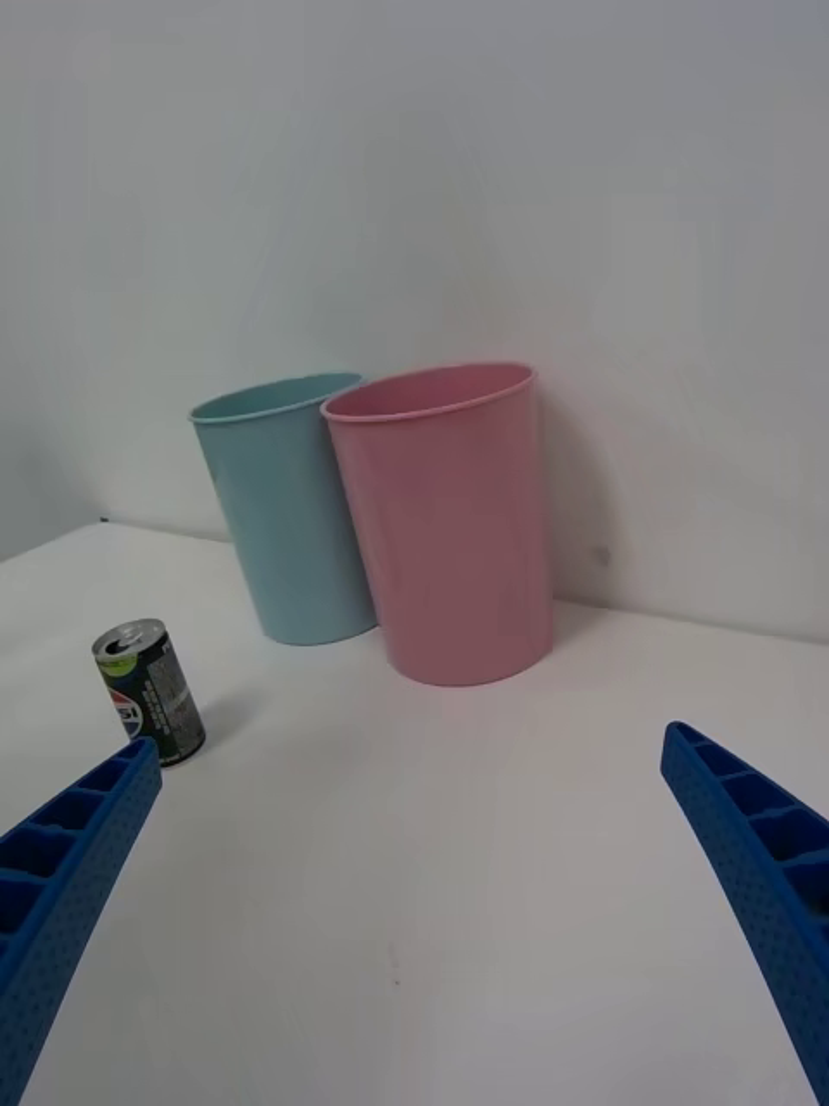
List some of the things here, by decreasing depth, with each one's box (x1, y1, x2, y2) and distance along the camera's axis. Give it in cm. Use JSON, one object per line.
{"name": "light blue trash bin", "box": [190, 373, 377, 645], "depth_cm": 55.5}
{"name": "black soda can", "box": [92, 619, 206, 767], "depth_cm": 47.0}
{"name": "pink trash bin", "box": [321, 363, 553, 686], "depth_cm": 46.1}

